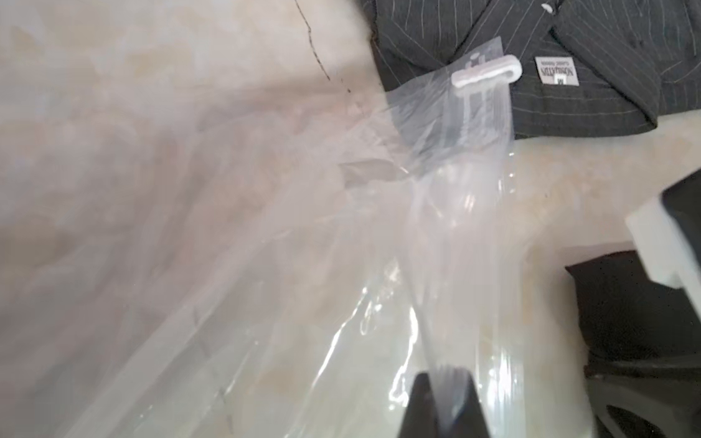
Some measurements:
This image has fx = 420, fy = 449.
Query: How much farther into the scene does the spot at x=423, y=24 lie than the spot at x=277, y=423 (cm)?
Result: The spot at x=423, y=24 is farther by 5.3 cm.
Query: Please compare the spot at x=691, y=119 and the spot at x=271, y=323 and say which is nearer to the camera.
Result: The spot at x=271, y=323, I think.
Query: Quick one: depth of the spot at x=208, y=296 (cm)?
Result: I'd say 21.4 cm.
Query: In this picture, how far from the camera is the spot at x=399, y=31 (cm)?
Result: Maybe 25.1 cm.
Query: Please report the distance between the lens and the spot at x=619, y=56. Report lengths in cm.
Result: The spot at x=619, y=56 sits about 27.2 cm away.
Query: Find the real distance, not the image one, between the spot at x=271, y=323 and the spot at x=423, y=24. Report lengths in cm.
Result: It comes to 18.7 cm.
